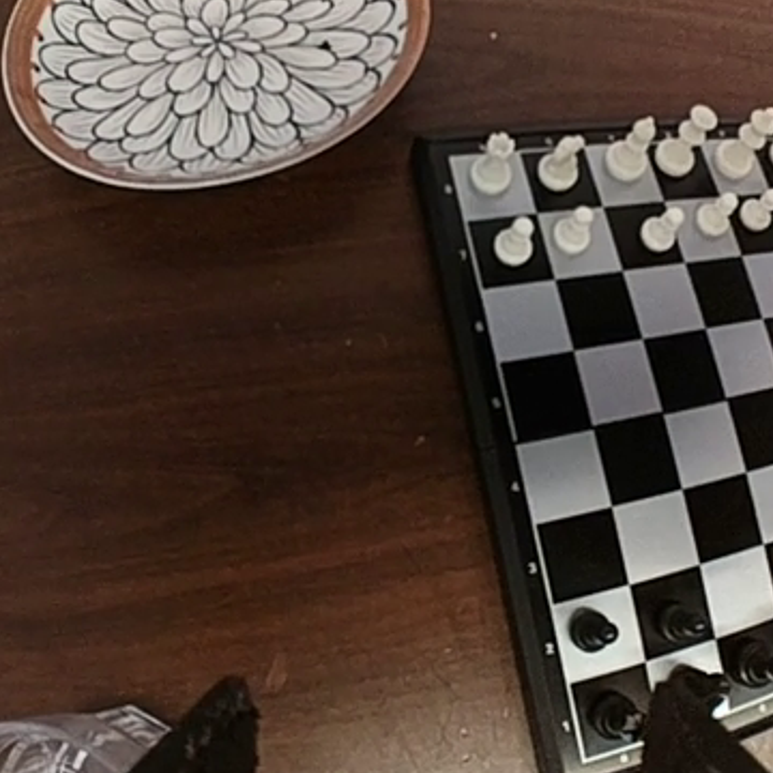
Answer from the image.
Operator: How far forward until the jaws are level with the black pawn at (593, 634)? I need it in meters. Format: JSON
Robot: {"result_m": 0.122}
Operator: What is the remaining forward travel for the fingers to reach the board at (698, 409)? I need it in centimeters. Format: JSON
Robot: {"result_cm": 19.1}
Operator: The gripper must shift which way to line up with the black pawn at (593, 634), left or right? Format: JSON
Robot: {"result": "right"}
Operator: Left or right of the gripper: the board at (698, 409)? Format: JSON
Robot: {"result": "right"}
